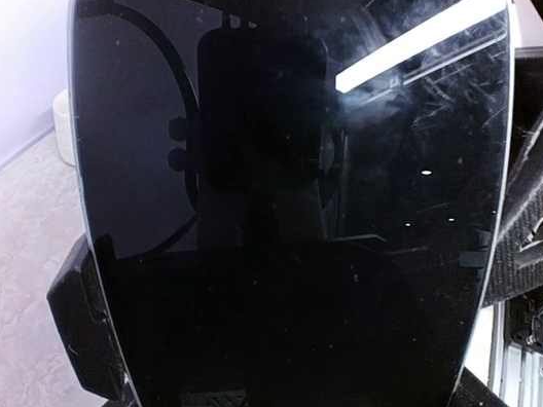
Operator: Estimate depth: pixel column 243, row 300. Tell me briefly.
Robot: 5.8 centimetres from the camera.
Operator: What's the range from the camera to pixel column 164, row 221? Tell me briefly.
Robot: Looks like 5.4 centimetres.
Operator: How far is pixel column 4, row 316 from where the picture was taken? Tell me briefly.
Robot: Maybe 30.5 centimetres.
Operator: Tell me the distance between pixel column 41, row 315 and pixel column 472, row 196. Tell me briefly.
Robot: Estimated: 39.9 centimetres.
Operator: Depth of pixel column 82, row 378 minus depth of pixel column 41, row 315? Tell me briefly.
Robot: Estimated -24.8 centimetres.
